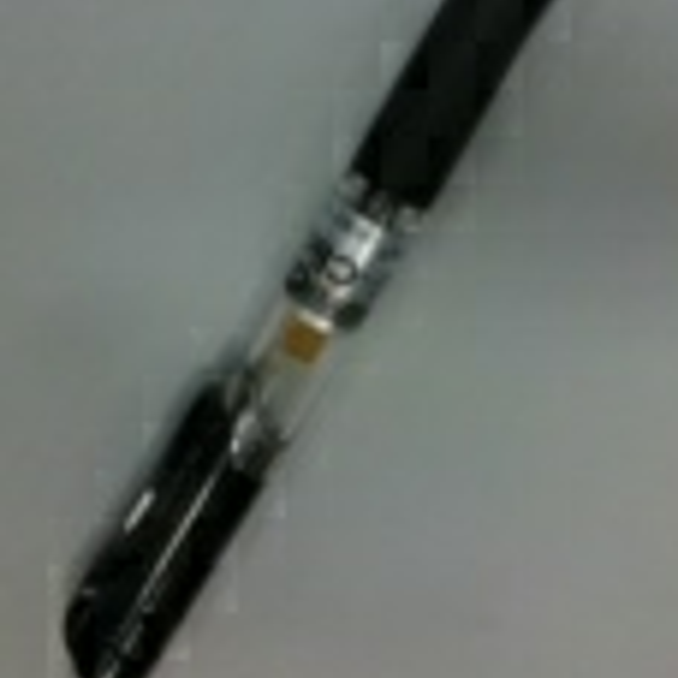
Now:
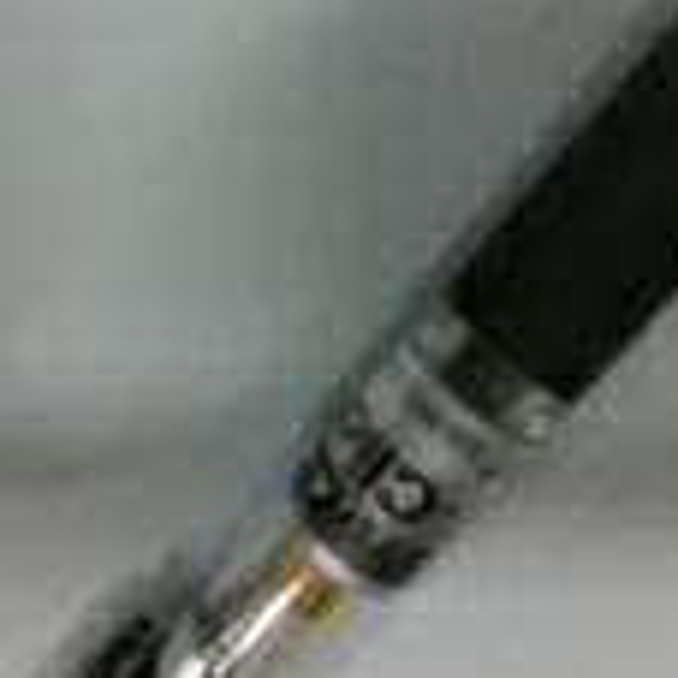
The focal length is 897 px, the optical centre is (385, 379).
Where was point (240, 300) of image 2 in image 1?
[244, 189]
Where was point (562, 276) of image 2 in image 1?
[405, 140]
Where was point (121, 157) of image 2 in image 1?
[171, 115]
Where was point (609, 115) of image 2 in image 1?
[416, 55]
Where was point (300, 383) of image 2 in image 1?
[283, 234]
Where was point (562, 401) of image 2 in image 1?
[419, 210]
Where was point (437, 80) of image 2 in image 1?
[333, 51]
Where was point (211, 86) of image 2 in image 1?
[214, 70]
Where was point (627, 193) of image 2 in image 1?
[429, 92]
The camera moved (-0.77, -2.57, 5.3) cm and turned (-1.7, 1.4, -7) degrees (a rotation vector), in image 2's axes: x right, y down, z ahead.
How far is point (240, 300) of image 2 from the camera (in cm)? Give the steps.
Match in image 1: (244, 189)
Lens distortion: small
Without the rotation = (244, 189) rotated by (1.7, -1.4, 7) degrees = (247, 143)
Shift in y = 143 - 300 = -157 px
Pixels from centre = 143 - 379 = -236 px
Depth = (focal length * move down - pixels from centre * move ahead) / shift = (897 * (-2.57) - (-236) * 5.3) / (-157) = (-2305.29 - (-1250.8)) / (-157) = -1054.49 / (-157) = 6.7 cm
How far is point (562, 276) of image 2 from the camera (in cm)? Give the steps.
Match in image 1: (405, 140)
Lens distortion: small
Without the rotation = (405, 140) rotated by (1.7, -1.4, 7) degrees = (414, 114)
Shift in y = 114 - 276 = -162 px
Pixels from centre = 114 - 379 = -265 px
Depth = (focal length * move down - pixels from centre * move ahead) / shift = (897 * (-2.57) - (-265) * 5.3) / (-162) = (-2305.29 - (-1404.5)) / (-162) = -900.79 / (-162) = 5.6 cm
